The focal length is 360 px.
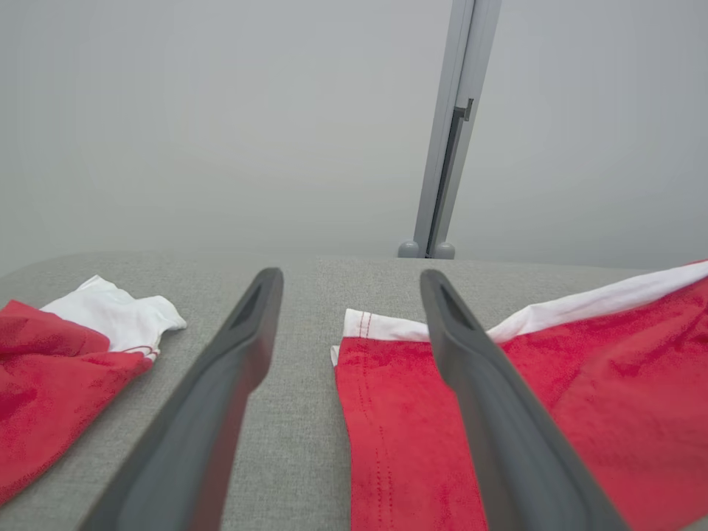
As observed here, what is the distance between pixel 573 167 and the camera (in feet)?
1.98

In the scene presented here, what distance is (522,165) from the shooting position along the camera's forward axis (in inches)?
23.78

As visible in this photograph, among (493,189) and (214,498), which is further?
(493,189)

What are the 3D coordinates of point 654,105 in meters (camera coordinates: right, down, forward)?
(0.487, -0.260, 0.547)

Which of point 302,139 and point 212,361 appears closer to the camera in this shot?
point 212,361

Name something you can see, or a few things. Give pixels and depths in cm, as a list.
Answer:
- red garment (628, 398): 18.2 cm

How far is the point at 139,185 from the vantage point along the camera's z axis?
610mm

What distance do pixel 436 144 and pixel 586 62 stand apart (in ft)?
0.83

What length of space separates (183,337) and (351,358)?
13.0 cm

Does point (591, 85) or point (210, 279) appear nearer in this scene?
point (210, 279)

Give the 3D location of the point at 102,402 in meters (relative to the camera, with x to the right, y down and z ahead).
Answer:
(-0.140, 0.076, 0.201)

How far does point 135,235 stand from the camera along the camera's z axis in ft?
2.17

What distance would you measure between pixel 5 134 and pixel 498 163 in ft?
2.65

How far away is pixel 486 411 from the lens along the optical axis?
0.214ft

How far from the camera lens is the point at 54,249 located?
674 millimetres

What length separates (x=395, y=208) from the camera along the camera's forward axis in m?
0.64

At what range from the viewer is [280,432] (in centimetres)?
20.7

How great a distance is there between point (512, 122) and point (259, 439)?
0.58 m
